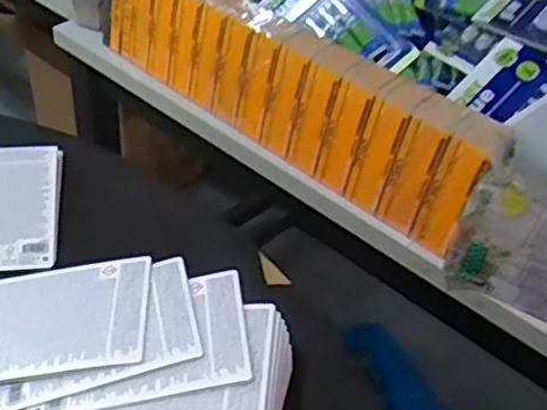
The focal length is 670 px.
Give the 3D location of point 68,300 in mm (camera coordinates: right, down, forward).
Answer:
(-167, 78, 530)

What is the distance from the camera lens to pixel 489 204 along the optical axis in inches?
22.52

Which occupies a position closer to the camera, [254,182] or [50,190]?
[50,190]

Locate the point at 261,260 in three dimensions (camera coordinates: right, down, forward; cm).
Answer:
(-1.2, 5.2, 64.2)

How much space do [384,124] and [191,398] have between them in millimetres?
314

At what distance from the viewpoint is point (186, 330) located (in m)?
0.493

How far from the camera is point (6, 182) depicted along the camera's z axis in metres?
0.655

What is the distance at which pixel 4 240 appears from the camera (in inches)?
23.83

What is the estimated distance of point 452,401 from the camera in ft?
4.691

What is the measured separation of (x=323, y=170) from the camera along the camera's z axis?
70.1cm

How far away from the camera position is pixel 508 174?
0.560m

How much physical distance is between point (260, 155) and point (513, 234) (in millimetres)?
273

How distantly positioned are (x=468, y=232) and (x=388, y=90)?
0.514 ft

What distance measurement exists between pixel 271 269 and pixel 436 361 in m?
0.865

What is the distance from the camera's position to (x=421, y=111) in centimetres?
65.5

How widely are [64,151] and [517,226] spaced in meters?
0.443

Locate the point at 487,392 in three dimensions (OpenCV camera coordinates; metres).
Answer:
(0.416, 0.373, 1.396)

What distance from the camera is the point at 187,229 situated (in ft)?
2.039

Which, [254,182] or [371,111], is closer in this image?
[371,111]

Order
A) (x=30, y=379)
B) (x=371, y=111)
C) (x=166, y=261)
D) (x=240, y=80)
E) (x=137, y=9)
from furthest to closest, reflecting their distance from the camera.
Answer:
1. (x=137, y=9)
2. (x=240, y=80)
3. (x=371, y=111)
4. (x=166, y=261)
5. (x=30, y=379)

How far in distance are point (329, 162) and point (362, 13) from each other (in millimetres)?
181

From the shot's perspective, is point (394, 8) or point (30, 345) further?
point (394, 8)

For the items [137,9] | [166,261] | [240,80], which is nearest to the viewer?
[166,261]
